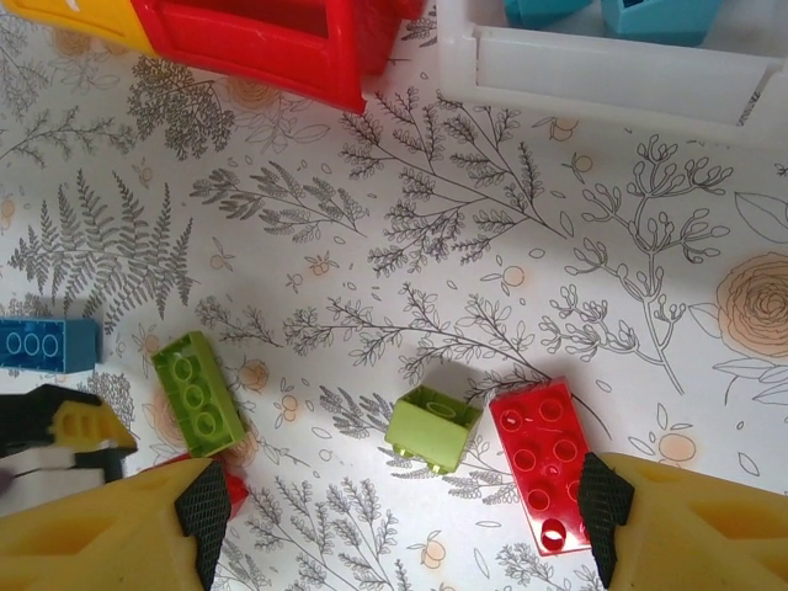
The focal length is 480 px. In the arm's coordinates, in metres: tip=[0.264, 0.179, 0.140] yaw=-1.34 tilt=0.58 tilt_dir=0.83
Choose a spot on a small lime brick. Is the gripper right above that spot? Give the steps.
Small lime brick: pixel (431, 427)
Spot straight below the gripper: (500, 383)
Gap right in the picture: about -0.023 m
Gap up in the picture: about -0.014 m
Picture right, in the arm's axes = (cos(yaw), sin(yaw)) = (cos(-1.34), sin(-1.34)) = (0.229, -0.973)
Picture up, in the arm's axes = (-sin(yaw), cos(yaw)) = (0.973, 0.229)
Move = gap right * picture right + gap up * picture up = -0.023 * (0.229, -0.973) + (-0.014) * (0.973, 0.229) = (-0.019, 0.019) m
New position = tip + move = (0.264, 0.179) + (-0.019, 0.019) = (0.245, 0.198) m
Length of the move = sqrt((-0.019)^2 + 0.019^2) = 0.027 m
Lined up (within 0.02 m)? 0.027 >= 0.02, so no
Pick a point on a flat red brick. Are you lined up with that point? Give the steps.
Flat red brick: pixel (543, 462)
Spot straight below the gripper: (500, 383)
Gap right in the picture: about 0.019 m
Gap up in the picture: about -0.028 m
Picture right, in the arm's axes = (cos(yaw), sin(yaw)) = (cos(-1.34), sin(-1.34)) = (0.229, -0.973)
Picture up, in the arm's axes = (-sin(yaw), cos(yaw)) = (0.973, 0.229)
Move = gap right * picture right + gap up * picture up = 0.019 * (0.229, -0.973) + (-0.028) * (0.973, 0.229) = (-0.023, -0.025) m
New position = tip + move = (0.264, 0.179) + (-0.023, -0.025) = (0.241, 0.154) m
Length of the move = sqrt((-0.023)^2 + (-0.025)^2) = 0.034 m
Lined up (within 0.02 m)? 0.034 >= 0.02, so no
